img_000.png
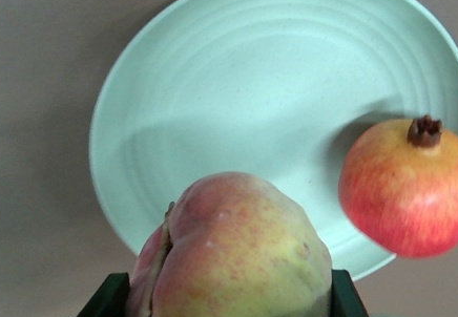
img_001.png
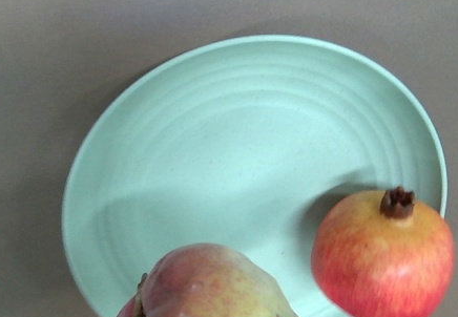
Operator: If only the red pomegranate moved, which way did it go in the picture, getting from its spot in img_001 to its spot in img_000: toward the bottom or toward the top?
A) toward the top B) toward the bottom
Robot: A)
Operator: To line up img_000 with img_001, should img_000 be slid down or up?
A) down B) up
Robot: A)
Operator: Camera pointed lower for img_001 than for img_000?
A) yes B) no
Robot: B)
